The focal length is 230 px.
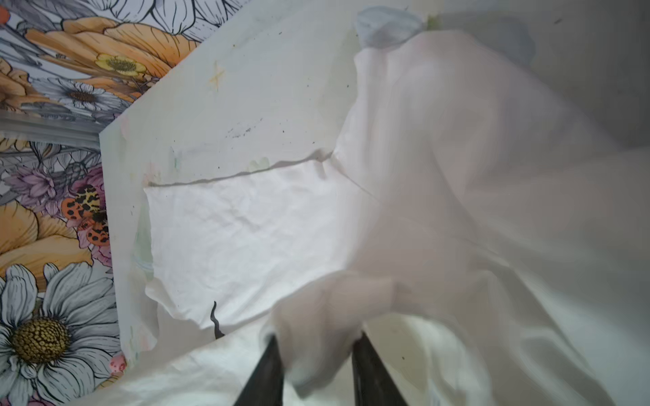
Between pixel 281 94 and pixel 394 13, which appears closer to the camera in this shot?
pixel 394 13

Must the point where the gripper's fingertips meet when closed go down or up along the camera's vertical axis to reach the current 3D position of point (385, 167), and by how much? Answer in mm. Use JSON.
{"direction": "up", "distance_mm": 84}

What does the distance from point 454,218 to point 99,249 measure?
81.7cm

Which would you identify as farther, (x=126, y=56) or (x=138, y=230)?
(x=138, y=230)

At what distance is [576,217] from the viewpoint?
0.12 metres

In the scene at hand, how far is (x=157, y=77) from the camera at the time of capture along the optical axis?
393 mm

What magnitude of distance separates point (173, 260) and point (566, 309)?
0.47 m

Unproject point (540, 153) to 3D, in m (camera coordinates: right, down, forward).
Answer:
(0.122, -0.032, 0.125)

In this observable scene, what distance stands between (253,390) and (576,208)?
0.558ft

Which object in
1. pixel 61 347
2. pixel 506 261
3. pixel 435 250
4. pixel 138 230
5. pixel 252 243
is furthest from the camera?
pixel 61 347

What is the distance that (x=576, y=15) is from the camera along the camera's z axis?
0.12 metres

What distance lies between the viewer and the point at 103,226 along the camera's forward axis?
2.015ft

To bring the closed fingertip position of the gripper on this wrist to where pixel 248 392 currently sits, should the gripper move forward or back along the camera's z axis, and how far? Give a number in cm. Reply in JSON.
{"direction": "back", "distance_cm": 3.1}

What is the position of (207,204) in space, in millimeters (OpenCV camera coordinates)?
(-155, -14, 316)

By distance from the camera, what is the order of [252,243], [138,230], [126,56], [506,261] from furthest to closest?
[138,230] > [126,56] > [252,243] > [506,261]

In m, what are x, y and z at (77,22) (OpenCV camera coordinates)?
(-0.289, -0.218, 0.275)

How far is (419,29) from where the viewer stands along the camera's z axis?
0.15 meters

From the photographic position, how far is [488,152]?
13.8cm

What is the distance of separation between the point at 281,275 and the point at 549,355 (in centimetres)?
20.5

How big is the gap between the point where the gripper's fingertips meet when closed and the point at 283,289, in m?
0.15

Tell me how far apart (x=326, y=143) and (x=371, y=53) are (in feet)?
0.23

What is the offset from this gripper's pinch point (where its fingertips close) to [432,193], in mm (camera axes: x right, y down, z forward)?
(79, -64, 62)

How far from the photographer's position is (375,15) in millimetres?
170

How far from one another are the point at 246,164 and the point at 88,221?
0.61 metres

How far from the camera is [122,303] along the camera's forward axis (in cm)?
56.6

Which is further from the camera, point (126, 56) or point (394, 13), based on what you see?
point (126, 56)

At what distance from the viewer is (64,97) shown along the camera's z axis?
435 millimetres
